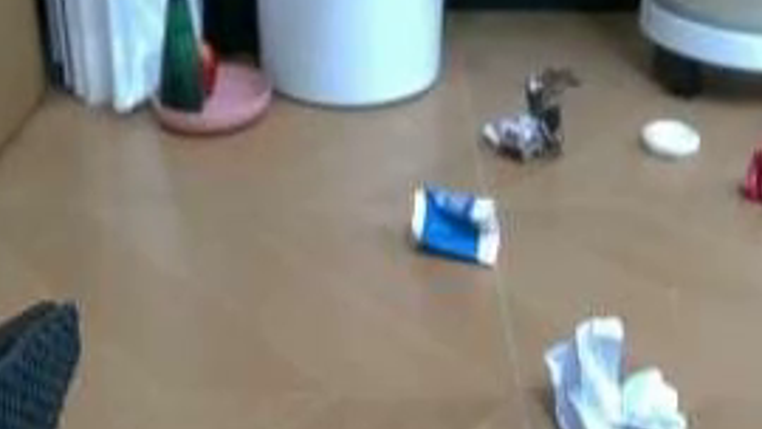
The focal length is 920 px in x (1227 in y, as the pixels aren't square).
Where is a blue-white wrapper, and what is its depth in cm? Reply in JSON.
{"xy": [455, 224], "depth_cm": 121.9}
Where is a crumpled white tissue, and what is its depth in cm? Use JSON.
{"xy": [611, 396], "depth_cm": 92.4}
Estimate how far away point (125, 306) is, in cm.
114.9
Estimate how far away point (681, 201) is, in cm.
135.8
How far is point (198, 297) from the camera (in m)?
1.164
